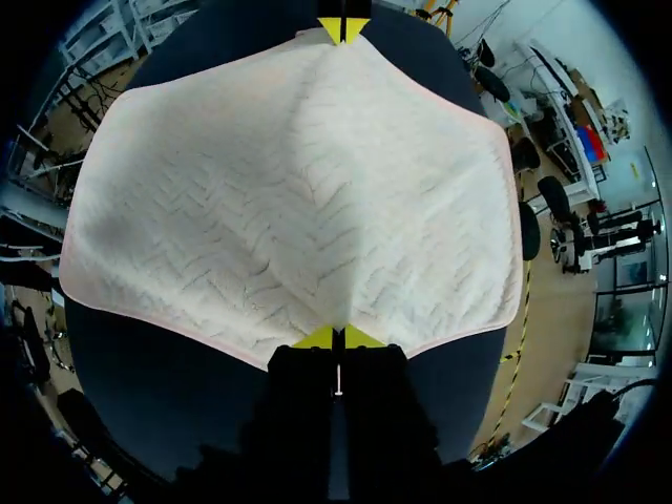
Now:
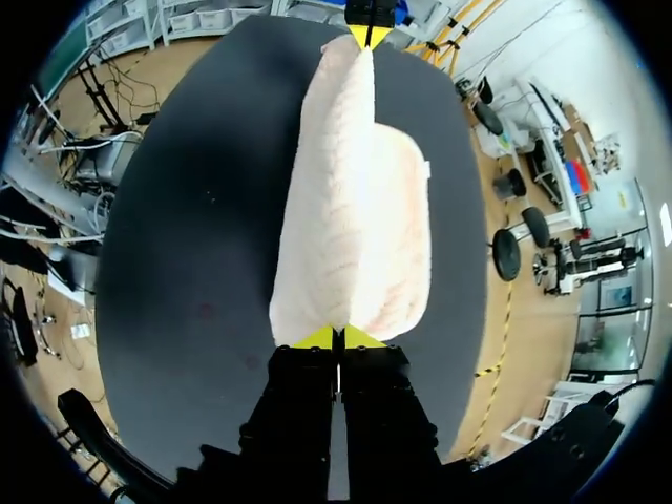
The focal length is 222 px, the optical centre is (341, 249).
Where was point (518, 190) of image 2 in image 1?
[531, 161]
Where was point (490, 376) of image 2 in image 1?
[511, 363]
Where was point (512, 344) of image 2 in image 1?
[532, 328]
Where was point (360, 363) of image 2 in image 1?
on the gripper
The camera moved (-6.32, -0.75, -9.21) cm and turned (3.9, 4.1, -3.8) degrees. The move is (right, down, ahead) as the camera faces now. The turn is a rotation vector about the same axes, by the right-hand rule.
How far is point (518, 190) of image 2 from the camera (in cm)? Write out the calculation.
In image 1: (531, 161)
Lens distortion: too large to triangulate
Depth by eye: about 127.5 cm
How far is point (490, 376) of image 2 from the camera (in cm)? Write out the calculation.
In image 1: (511, 363)
Lens distortion: too large to triangulate
Depth by eye: about 120.0 cm
